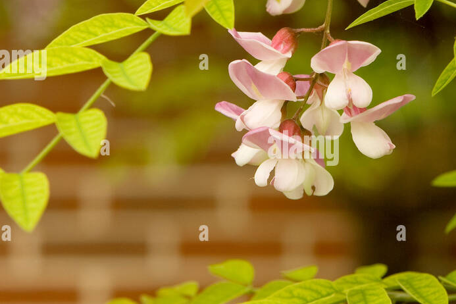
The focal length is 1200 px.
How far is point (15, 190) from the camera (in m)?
0.300
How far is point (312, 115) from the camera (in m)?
0.364
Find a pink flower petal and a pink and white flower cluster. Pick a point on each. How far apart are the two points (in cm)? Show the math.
Pink flower petal: pixel (380, 110), depth ~ 35.6 cm
Pink and white flower cluster: pixel (310, 114), depth ~ 36.4 cm
Gap in the image plane ~ 2.1 cm
Depth gap = 36.4 - 35.6 = 0.8 cm
Total distance = sqrt(gap in the image plane**2 + depth gap**2) = sqrt(2.1**2 + 0.8**2) = 2.2 cm
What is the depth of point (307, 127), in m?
0.365
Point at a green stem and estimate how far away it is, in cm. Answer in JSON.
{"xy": [83, 110], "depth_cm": 31.6}
